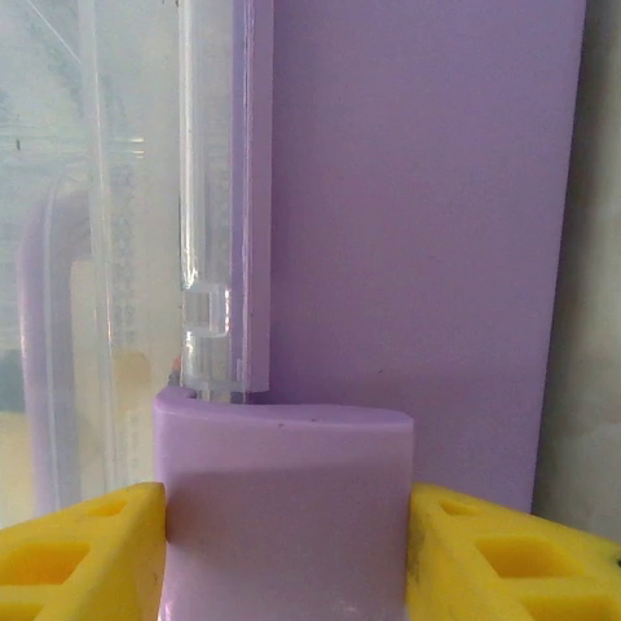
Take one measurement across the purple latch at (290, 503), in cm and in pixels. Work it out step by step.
Physical span ≈ 4.1 cm
Opposite edges: (167, 503), (408, 503)
Apparent span = 408 - 167 = 241 px
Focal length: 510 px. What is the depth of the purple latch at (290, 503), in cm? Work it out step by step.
Distance = focal length · physical span / apparent span = 510 · 4.1 / 241 = 8.7 cm
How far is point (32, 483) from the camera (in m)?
0.112
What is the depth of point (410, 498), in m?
0.085
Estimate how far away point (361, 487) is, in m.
0.085
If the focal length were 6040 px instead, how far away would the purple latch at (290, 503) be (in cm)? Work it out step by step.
Distance = focal length · physical span / apparent span = 6040 · 4.1 / 241 = 102.8 cm
